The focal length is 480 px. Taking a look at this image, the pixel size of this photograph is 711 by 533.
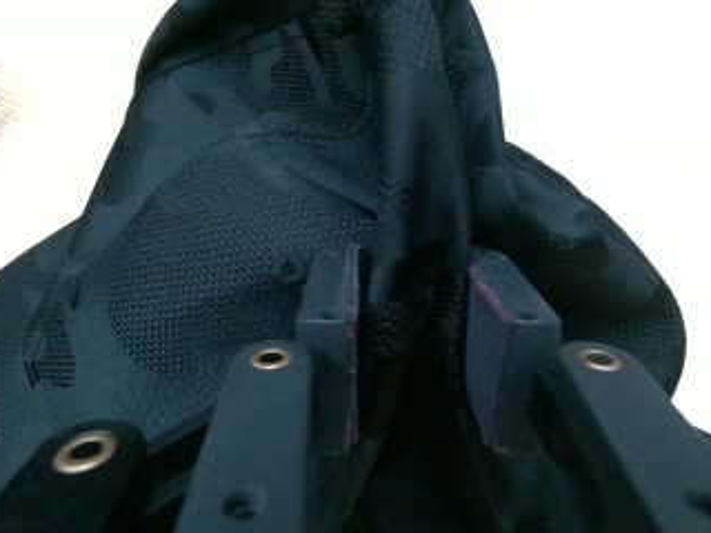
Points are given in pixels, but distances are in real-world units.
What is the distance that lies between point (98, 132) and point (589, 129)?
242 mm

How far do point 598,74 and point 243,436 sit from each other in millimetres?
231

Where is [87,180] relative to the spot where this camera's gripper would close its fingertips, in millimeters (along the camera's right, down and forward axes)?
(-142, -48, 126)

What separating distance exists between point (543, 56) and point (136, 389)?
0.734 feet

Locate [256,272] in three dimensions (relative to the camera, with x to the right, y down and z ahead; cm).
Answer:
(-2.2, 0.1, 10.8)

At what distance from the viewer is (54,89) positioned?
0.937ft

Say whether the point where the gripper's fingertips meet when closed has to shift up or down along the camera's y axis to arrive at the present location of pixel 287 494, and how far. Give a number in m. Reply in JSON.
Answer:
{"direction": "down", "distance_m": 0.017}

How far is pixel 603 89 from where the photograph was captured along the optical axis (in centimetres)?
21.3

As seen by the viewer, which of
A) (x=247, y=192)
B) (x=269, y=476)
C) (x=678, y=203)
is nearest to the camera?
(x=269, y=476)

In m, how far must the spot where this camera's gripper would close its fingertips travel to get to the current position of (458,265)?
0.02

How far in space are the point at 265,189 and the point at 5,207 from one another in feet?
0.63

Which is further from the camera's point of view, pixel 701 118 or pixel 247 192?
pixel 701 118

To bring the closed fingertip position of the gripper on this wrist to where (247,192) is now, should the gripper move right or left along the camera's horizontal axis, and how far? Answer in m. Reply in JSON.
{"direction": "left", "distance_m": 0.038}

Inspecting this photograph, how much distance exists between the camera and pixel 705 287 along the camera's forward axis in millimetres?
159

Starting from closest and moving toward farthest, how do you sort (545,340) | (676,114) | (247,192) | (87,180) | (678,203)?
(545,340) < (247,192) < (678,203) < (676,114) < (87,180)

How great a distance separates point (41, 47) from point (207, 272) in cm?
29.8

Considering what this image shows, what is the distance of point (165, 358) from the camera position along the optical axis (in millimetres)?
113

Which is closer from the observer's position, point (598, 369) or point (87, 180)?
point (598, 369)

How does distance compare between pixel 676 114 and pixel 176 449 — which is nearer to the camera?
pixel 176 449

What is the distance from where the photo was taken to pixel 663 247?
0.556ft

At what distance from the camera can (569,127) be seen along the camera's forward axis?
20.6 centimetres

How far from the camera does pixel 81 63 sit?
295 mm

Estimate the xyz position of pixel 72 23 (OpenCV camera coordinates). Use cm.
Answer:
(-18.8, -16.2, 32.3)

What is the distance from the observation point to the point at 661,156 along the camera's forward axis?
191mm

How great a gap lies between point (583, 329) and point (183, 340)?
0.09 meters

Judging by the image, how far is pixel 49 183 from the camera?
243mm

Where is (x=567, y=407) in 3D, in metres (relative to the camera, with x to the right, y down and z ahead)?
(0.028, 0.019, 0.064)
